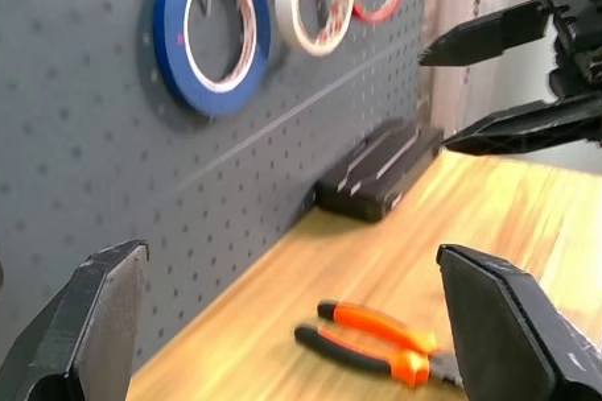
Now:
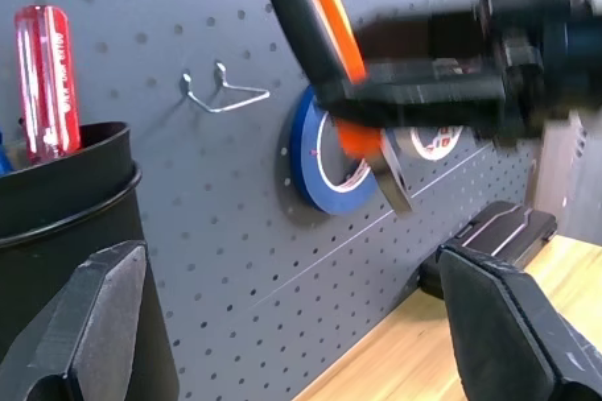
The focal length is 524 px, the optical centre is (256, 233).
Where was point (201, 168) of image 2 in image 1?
[39, 47]
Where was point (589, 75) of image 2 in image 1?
moved
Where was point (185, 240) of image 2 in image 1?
[30, 136]
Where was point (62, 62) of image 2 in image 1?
out of view
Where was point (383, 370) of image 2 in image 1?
[282, 287]
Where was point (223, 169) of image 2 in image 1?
[70, 52]
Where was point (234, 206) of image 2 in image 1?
[89, 99]
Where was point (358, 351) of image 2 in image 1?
[255, 272]
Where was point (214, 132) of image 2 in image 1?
[52, 3]
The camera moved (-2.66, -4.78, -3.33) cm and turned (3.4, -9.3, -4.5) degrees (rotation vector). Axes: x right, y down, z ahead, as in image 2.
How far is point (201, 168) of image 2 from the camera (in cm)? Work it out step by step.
Same point in image 1: (39, 47)
Lens distortion: small
Without the rotation = (39, 47) rotated by (-3.4, 9.3, 4.5) degrees = (149, 77)
Shift in y = 77 − 168 = -91 px
Pixels from centre = 77 − 233 = -156 px
Depth = (focal length × move down − pixels from centre × move ahead) ÷ shift = (524 × (-4.78) − (-156) × (-3.33)) ÷ (-91) = (-2504.72 − 519.48) ÷ (-91) = -3024.2 ÷ (-91) = 33.2 cm
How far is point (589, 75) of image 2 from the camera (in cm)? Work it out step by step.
Same point in image 1: it moved, so can't triangulate
Depth ≈ 20.4 cm
